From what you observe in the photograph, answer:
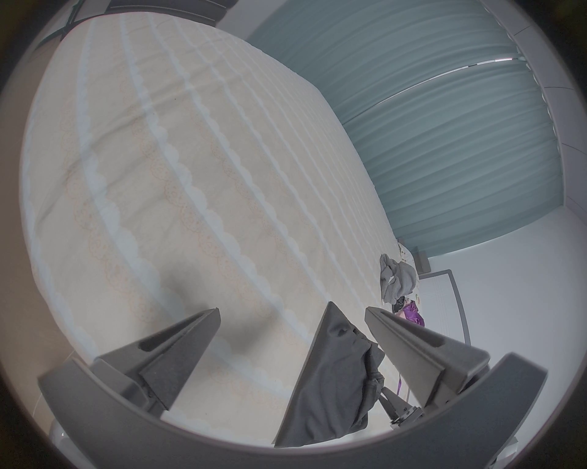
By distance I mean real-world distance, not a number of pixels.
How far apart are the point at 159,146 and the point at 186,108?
0.080 m

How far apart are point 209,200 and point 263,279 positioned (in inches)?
4.01

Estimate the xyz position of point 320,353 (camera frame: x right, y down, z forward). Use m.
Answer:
(0.039, 0.165, 0.188)

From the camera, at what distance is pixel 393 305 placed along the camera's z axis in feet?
1.931

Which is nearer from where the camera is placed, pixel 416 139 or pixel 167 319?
pixel 167 319

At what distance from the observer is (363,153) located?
1311 millimetres

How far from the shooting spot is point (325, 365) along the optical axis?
0.595 ft

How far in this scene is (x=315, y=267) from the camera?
0.816 feet

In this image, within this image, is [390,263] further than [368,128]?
No

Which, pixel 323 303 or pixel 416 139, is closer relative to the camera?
pixel 323 303

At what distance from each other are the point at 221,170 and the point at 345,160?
0.616 meters

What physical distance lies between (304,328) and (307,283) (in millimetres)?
62

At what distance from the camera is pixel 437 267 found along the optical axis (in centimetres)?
128.8

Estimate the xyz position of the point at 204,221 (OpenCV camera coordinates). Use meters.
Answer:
(-0.084, -0.013, 0.139)

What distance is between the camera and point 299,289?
20.8cm

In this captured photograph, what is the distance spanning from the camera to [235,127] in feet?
0.665

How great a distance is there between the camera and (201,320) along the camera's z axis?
73 mm

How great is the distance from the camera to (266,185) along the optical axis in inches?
8.57

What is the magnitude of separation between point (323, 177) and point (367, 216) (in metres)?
0.333

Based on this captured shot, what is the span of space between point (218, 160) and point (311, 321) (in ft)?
0.797

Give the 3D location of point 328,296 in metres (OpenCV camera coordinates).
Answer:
(0.060, 0.104, 0.252)

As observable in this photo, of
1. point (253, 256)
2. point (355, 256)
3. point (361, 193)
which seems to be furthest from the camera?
point (361, 193)

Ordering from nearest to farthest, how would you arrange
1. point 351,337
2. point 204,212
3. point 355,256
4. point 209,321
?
point 209,321 < point 204,212 < point 351,337 < point 355,256
